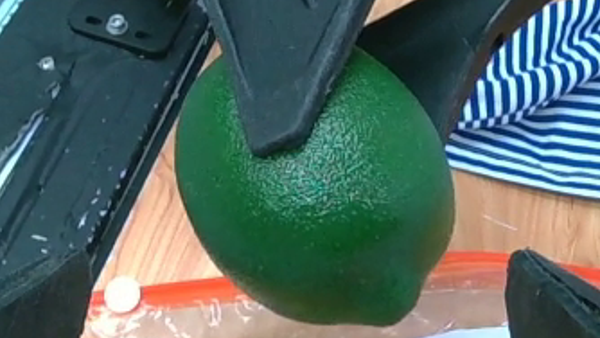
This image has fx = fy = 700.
Q: Check the distance from my fingertips to the green fruit near <333, 231>.
A: I'd put it at 1.2 cm.
